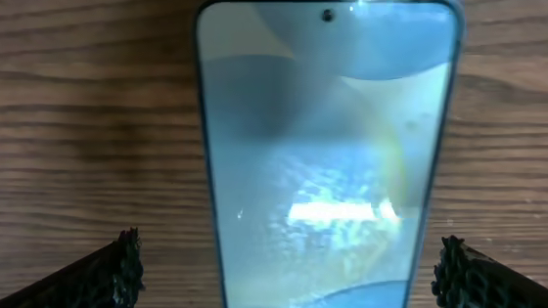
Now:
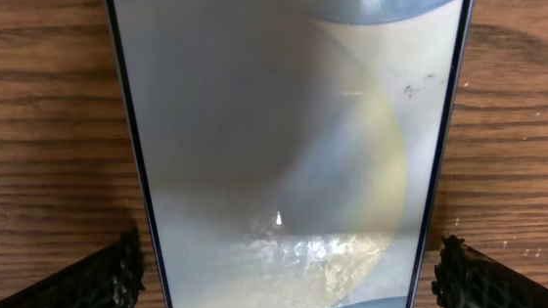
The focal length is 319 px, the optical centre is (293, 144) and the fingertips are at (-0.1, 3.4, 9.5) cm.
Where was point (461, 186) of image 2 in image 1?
[453, 194]
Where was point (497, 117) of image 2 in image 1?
[482, 143]
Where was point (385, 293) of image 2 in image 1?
[390, 277]
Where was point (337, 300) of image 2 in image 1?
[352, 281]
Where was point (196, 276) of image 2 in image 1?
[243, 257]
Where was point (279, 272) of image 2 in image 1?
[308, 258]
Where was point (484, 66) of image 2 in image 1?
[471, 105]
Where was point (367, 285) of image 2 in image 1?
[376, 269]
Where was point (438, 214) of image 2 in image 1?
[434, 216]
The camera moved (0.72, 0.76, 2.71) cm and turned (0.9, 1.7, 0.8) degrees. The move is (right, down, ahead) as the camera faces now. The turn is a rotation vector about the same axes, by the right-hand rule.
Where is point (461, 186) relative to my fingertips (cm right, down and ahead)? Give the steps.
Same point in image 1: (453, 194)
Lens distortion: small
Without the rotation = (453, 194) rotated by (-0.9, -1.7, -0.8) degrees = (442, 196)
Shift in x = 442 − 461 = -19 px
Pixels from centre = 442 − 293 = 149 px
Depth = (focal length × move right − pixels from centre × move ahead) ÷ shift = (319 × 0.72 − 149 × 2.71) ÷ (-19) = (229.68 − 403.79) ÷ (-19) = -174.11 ÷ (-19) = 9.2 cm
Right of the camera = (x − centre x) × depth ÷ focal length = (461 − 293) × 9.2 ÷ 319 = 4.8 cm
Down from the camera = (y − centre y) × depth ÷ focal length = (186 − 144) × 9.2 ÷ 319 = 1.2 cm
From the fingertips = (right, down, depth) − fingertips = (4.8, 1.2, 9.2) − (-0.1, 3.4, 9.5) = (4.9, -2.2, -0.3) cm
Between the fingers? no
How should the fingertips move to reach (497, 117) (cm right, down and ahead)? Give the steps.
Same point in image 1: (482, 143)
Lens distortion: small
Without the rotation = (482, 143) rotated by (-0.9, -1.7, -0.8) degrees = (469, 145)
Shift in x = 469 − 497 = -28 px
Pixels from centre = 469 − 293 = 176 px
Depth = (focal length × move right − pixels from centre × move ahead) ÷ shift = (319 × 0.72 − 176 × 2.71) ÷ (-28) = (229.68 − 476.96) ÷ (-28) = -247.28 ÷ (-28) = 8.8 cm
Right of the camera = (x − centre x) × depth ÷ focal length = (497 − 293) × 8.8 ÷ 319 = 5.6 cm
Down from the camera = (y − centre y) × depth ÷ focal length = (117 − 144) × 8.8 ÷ 319 = -0.7 cm
From the fingertips = (right, down, depth) − fingertips = (5.6, -0.7, 8.8) − (-0.1, 3.4, 9.5) = (5.7, -4.1, -0.7) cm
Between the fingers? no
